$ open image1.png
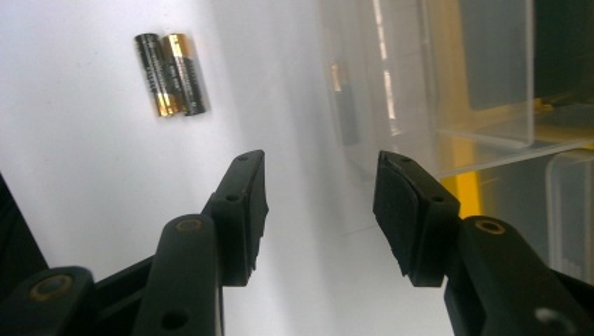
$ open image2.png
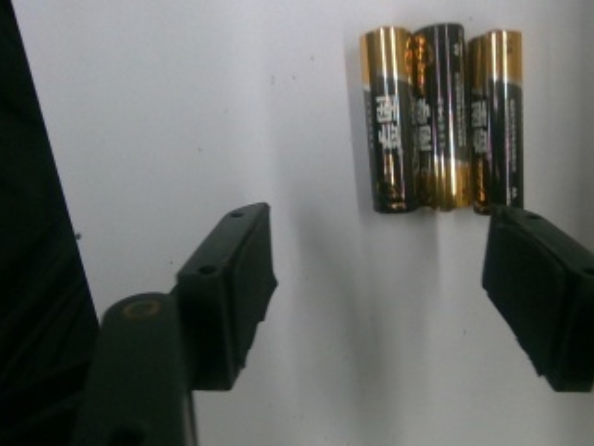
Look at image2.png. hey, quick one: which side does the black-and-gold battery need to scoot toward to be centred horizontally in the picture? left
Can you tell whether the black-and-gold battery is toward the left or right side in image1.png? left
